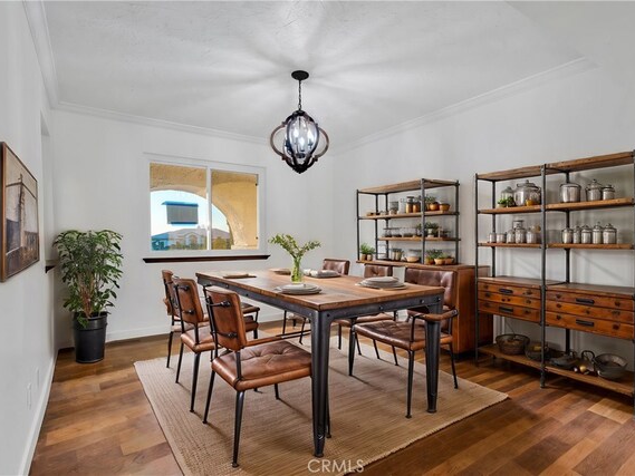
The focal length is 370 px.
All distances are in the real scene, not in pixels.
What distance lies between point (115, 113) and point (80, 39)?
66.9 inches

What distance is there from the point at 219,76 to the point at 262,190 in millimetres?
2309

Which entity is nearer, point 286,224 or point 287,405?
point 287,405

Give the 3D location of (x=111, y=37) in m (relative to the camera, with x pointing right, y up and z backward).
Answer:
(-1.52, 1.48, -2.70)

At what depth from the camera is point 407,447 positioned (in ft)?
7.21

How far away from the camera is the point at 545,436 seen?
233cm

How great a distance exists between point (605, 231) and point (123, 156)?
489 centimetres

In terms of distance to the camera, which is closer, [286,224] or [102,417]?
[102,417]

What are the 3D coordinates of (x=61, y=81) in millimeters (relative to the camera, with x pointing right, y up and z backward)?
(-2405, 1470, -3438)

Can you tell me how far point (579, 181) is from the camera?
3.31 m

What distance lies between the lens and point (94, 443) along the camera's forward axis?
2.21 m

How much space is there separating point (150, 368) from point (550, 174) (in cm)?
409

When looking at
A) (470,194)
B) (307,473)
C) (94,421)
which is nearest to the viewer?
(307,473)

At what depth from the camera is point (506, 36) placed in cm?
276

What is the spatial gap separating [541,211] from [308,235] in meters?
3.47

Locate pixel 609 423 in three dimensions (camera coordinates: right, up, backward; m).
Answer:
(1.92, -1.22, -2.49)

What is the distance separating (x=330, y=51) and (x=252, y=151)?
2.75 meters

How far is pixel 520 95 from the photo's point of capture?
3.68m

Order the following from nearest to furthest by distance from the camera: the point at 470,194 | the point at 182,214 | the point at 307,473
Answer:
the point at 307,473 → the point at 470,194 → the point at 182,214

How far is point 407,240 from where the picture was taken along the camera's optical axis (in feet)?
15.0

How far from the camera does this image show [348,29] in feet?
8.69

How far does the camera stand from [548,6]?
198 centimetres
